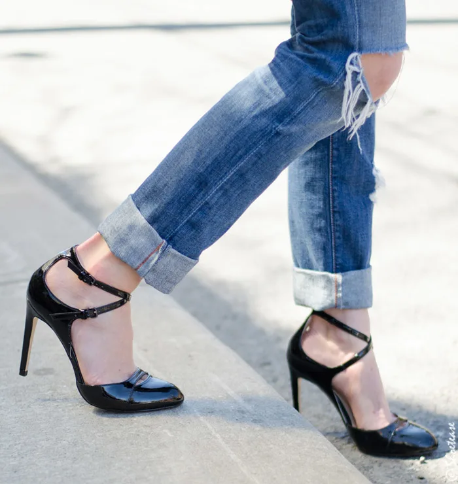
Input: please estimate depth for the rolled denim cuff at (143, 248)
Output: ~1.55 m
Input: Camera-to-black patent leather pump at (62, 328) range?
Output: ~1.64 m
Input: What's the z-distance of the surface at (115, 220) from the camera?
Output: ~1.57 m
Input: Give me the depth of the surface at (262, 123).
Output: ~1.53 m
Input: How far is the rolled denim cuff at (143, 248) away from the black patent leather pump at (62, 328)?
Output: ~0.18 m
Input: Seen from the camera, which is farther off, the surface at (73, 398) or the surface at (337, 8)?
Output: the surface at (73, 398)
Input: Judging from the image, how far is the surface at (73, 398) from the surface at (262, 123)?
Output: ~0.49 m
